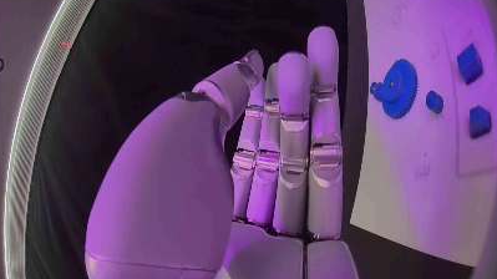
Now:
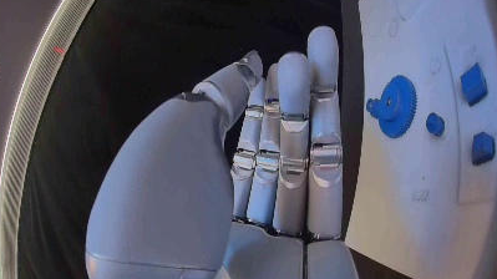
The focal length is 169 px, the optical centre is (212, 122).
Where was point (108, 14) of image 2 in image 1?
[113, 7]
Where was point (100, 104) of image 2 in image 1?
[106, 95]
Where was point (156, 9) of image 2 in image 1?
[161, 0]
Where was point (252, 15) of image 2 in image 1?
[257, 4]
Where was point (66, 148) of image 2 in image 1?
[73, 141]
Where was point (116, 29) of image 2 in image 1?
[121, 21]
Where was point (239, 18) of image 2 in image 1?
[244, 7]
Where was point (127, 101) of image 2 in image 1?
[134, 92]
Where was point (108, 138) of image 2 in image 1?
[116, 129]
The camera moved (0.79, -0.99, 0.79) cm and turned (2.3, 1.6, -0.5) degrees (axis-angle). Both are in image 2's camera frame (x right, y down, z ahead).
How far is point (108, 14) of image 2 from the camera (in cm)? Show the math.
Same point in image 1: (113, 7)
Lens distortion: too large to triangulate
Depth by eye ≈ 94.8 cm
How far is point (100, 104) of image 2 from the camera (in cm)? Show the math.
Same point in image 1: (106, 95)
Lens distortion: too large to triangulate
Depth by eye ≈ 74.0 cm
